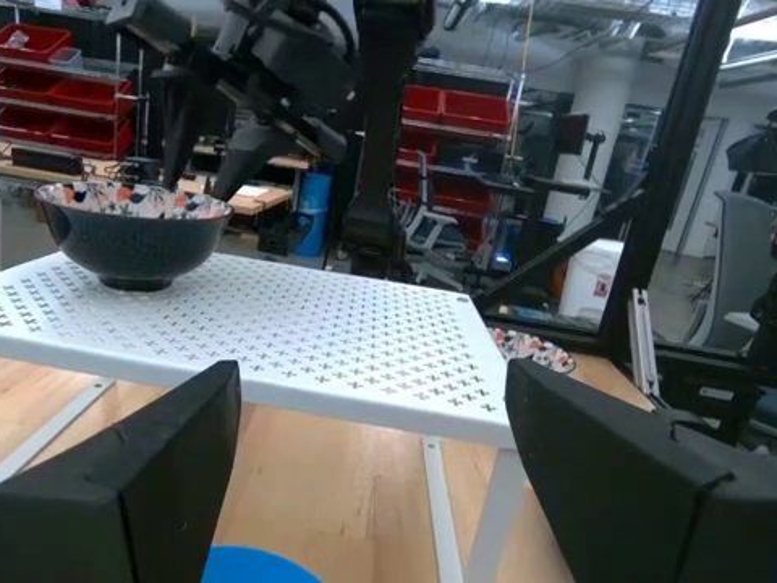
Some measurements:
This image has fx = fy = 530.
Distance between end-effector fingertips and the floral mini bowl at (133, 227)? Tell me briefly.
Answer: Estimated at 0.223 meters.
